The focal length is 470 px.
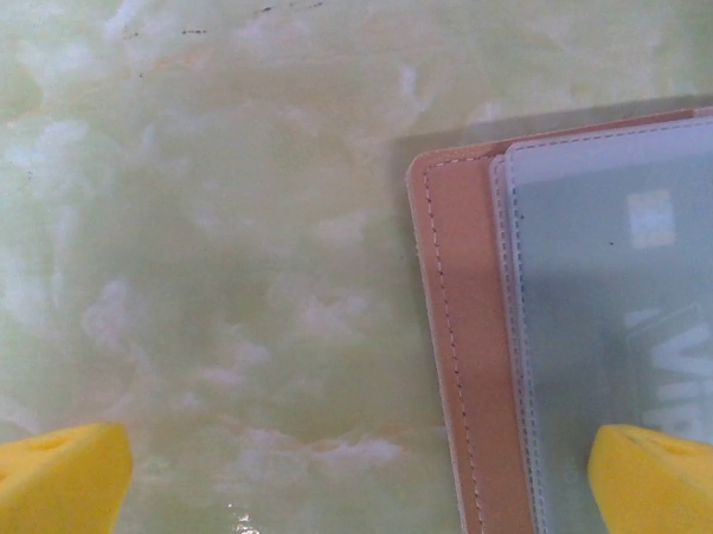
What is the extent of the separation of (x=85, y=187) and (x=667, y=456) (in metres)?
0.125

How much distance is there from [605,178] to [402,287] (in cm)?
4.6

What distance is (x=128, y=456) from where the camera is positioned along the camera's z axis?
9.3cm

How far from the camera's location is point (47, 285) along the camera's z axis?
0.104 m

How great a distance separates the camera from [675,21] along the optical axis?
0.103 meters

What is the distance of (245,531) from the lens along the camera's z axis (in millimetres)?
101

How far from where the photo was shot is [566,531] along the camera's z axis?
9.5 cm

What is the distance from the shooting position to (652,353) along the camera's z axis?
91mm

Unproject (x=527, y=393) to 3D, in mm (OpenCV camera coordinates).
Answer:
(35, 26, 94)

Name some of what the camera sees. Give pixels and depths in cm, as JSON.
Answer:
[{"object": "pocket", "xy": [656, 220], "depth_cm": 9.1}]

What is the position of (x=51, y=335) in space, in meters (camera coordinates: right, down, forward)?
(-0.069, 0.016, 0.104)

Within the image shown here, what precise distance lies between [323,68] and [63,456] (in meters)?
0.090

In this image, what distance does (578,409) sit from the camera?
93 millimetres

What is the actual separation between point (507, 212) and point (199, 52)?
0.077 meters

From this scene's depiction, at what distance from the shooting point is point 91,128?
0.345ft
